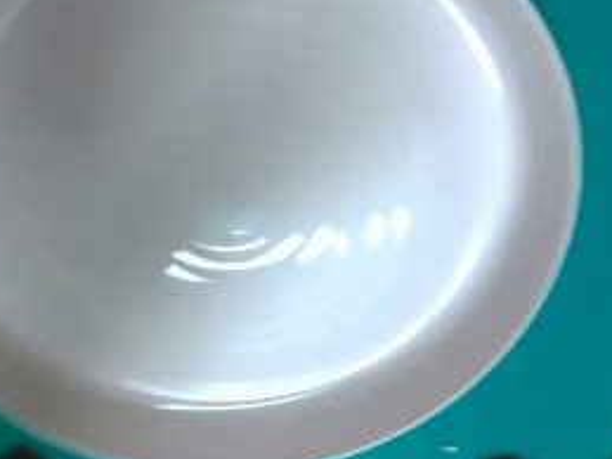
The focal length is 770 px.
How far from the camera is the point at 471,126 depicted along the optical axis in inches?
8.45

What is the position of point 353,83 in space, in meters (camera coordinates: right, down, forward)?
(0.012, -0.039, 0.205)

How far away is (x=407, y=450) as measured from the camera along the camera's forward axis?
287 millimetres

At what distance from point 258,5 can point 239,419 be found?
138 millimetres

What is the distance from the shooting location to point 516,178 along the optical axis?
0.223 meters

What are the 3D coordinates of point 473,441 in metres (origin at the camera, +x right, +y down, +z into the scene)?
(0.062, 0.078, 0.288)

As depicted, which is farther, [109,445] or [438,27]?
[109,445]

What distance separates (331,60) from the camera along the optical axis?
20.1cm

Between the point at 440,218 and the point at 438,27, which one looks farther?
the point at 440,218

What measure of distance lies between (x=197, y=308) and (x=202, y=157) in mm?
51

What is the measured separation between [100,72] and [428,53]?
3.38 inches

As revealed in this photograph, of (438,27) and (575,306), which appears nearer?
(438,27)

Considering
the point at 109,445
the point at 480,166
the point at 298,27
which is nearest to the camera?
the point at 298,27

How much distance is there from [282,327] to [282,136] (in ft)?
0.217

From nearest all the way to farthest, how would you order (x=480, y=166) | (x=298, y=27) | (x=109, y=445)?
(x=298, y=27) → (x=480, y=166) → (x=109, y=445)

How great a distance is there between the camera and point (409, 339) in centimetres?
25.0

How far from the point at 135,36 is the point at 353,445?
14.8cm

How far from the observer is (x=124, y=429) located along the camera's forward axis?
0.803ft

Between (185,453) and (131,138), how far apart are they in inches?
4.26

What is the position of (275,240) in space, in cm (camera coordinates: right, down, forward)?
(-0.9, 0.3, 22.9)

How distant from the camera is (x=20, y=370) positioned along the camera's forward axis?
9.12 inches

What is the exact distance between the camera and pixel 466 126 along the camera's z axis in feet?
0.704

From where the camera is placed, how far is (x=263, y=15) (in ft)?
0.632
